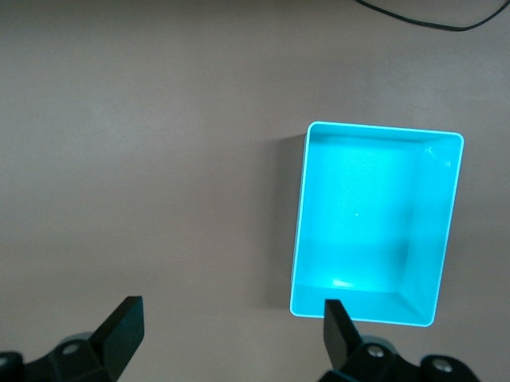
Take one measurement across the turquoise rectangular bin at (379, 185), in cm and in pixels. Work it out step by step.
True size ≈ 24.9 cm
Edges: (298, 216), (447, 231)
Size in the image = sqrt((447 - 298)^2 + (231 - 216)^2) = 150 px
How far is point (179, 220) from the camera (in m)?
0.60
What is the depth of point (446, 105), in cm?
55.7
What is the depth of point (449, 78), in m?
0.55
